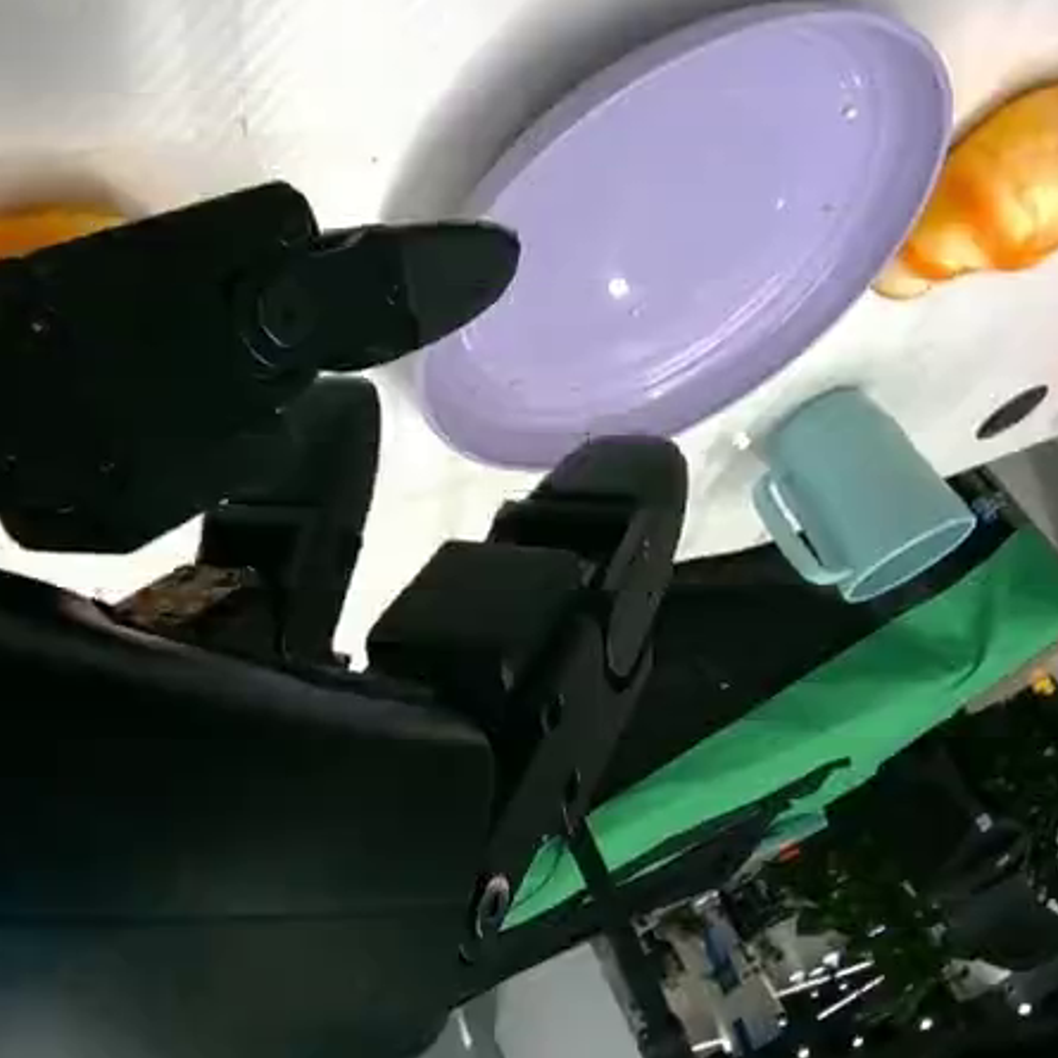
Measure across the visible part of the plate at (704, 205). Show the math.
Actual span ≈ 18.3 cm
Edges: (429, 423), (922, 39)
Span in the image = √((922 - 429)² + (423 - 39)²) = 625 px
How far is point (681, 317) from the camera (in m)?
0.362
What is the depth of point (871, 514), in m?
0.461
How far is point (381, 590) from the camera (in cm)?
44.6
